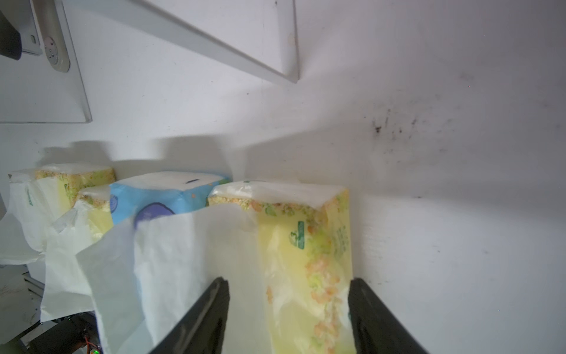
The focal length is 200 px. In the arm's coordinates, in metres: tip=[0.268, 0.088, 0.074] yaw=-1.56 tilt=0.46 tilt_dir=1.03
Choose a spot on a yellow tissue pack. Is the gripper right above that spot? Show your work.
Yellow tissue pack: at (301, 214)
Where the gripper would land: (302, 257)
Offset right in the picture ≈ -0.002 m
Offset up in the picture ≈ 0.025 m
Picture right, in the arm's axes = (cos(yaw), sin(yaw)) = (cos(-1.56), sin(-1.56)) = (0.011, -1.000)
Picture up, in the arm's axes = (-sin(yaw), cos(yaw)) = (1.000, 0.011)
Move = offset right × picture right + offset up × picture up = -0.002 × (0.011, -1.000) + 0.025 × (1.000, 0.011) = (0.025, 0.002) m
Goal = tip + move = (0.268, 0.088) + (0.025, 0.002) = (0.293, 0.090) m
Length of the move = √(0.025² + 0.002²) = 0.025 m
Lined up (within 0.02 m)? 0.025 ≥ 0.02, so no
